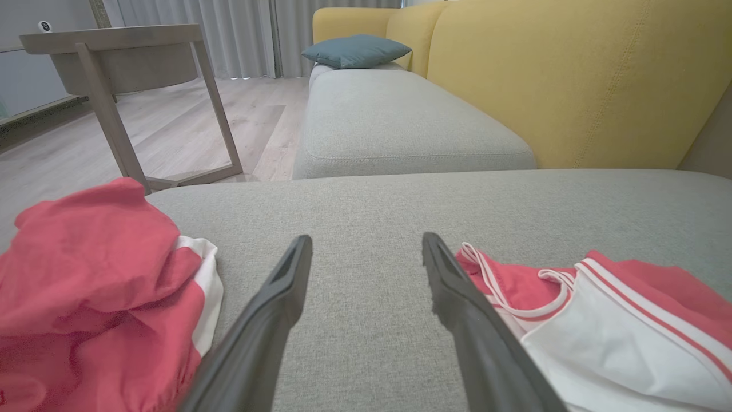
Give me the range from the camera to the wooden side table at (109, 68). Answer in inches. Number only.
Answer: 27.0
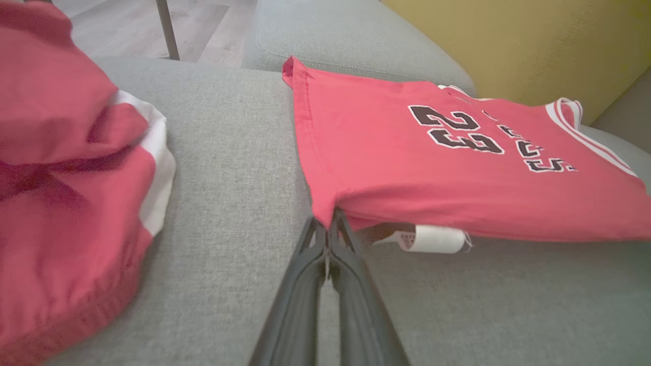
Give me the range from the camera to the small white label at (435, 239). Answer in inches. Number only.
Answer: 4.7
